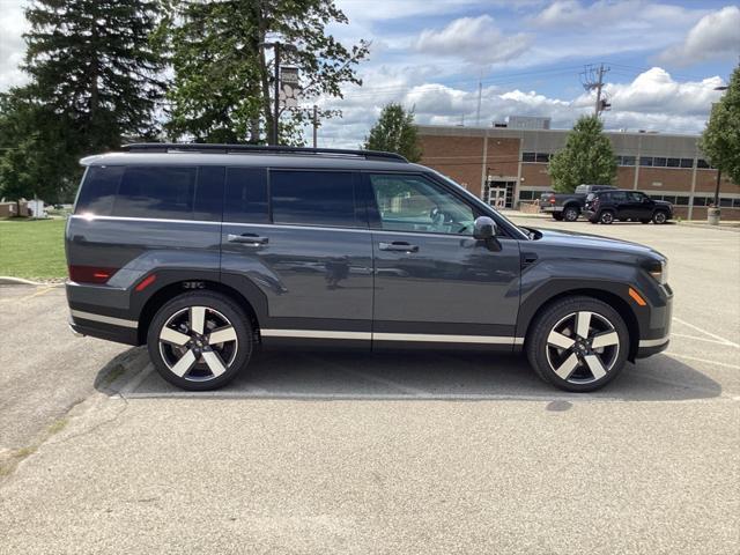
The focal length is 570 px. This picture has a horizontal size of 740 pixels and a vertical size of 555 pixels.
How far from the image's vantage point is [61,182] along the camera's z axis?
38969mm

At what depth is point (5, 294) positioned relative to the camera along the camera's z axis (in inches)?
318

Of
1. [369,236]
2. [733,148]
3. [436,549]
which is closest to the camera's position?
[436,549]

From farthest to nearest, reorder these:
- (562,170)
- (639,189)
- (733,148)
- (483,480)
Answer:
(639,189), (562,170), (733,148), (483,480)

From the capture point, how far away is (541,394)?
464 cm

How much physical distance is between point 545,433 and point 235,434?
208 cm

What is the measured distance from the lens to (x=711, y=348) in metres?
6.24

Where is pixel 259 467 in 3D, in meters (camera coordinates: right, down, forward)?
(-0.64, 1.11, 3.35)

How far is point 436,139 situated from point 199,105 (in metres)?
47.0

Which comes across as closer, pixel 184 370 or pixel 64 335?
pixel 184 370

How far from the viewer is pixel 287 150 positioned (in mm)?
4801

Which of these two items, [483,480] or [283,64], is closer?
[483,480]

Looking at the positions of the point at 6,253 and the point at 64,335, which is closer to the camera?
the point at 64,335

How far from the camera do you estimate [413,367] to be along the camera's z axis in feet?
17.3

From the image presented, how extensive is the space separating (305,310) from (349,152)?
4.66 ft

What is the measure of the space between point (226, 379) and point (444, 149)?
6100cm

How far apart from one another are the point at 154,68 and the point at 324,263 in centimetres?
3555

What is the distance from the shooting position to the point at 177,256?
4445 mm

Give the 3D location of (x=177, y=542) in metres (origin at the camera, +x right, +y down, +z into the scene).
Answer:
(-0.89, 1.22, 2.64)

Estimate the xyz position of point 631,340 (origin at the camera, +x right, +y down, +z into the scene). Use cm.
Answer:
(219, 53, 479)

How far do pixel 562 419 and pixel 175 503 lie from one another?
2680mm

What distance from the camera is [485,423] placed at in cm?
404

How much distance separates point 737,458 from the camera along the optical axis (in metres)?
3.60
